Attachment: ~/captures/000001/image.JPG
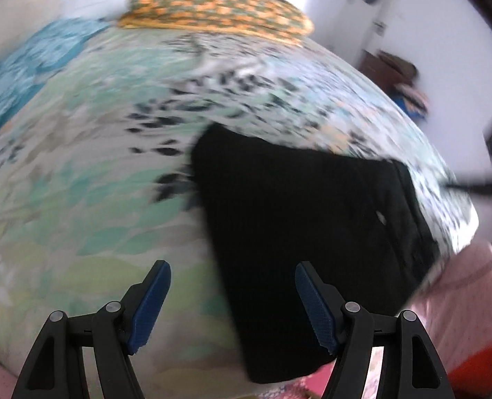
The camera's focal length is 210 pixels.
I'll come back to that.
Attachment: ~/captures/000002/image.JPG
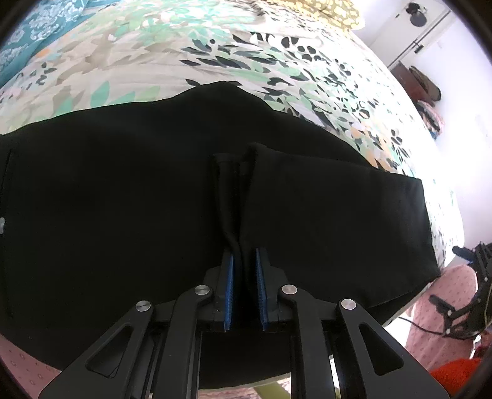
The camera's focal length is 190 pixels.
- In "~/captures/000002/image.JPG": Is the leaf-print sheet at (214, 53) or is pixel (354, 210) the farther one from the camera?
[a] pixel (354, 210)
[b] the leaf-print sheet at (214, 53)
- [b]
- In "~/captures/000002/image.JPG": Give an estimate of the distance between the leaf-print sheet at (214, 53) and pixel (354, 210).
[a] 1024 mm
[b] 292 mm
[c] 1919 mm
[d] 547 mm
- [b]
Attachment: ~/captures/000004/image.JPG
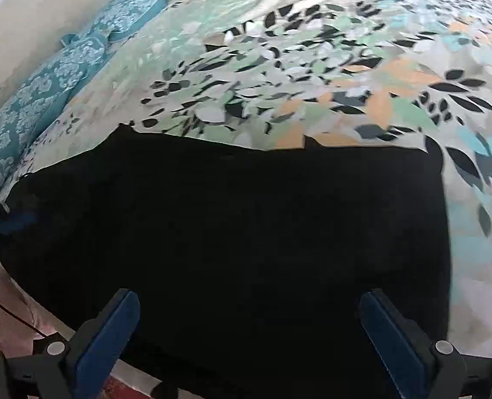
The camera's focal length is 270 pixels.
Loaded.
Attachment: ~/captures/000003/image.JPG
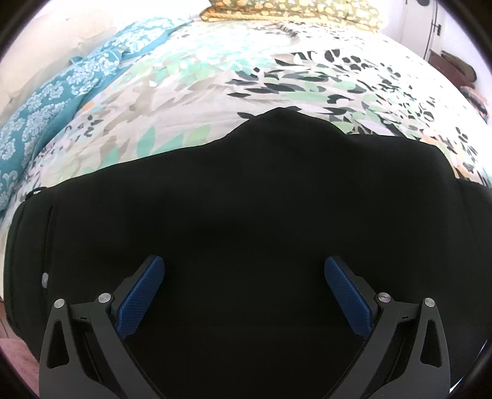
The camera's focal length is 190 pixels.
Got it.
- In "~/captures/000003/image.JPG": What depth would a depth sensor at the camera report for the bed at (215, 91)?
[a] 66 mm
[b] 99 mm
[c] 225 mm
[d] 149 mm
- [c]
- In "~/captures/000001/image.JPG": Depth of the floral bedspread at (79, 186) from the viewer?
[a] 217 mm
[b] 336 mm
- [a]
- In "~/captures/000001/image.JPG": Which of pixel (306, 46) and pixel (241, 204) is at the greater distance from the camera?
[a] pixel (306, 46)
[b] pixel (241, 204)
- [a]
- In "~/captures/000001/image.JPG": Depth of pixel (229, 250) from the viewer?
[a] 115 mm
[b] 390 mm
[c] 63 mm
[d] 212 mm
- [d]
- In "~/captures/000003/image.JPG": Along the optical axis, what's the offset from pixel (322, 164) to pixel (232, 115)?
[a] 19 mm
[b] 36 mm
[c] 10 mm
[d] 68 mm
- [d]
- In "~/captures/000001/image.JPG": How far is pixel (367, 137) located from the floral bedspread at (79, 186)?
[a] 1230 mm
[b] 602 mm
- [b]
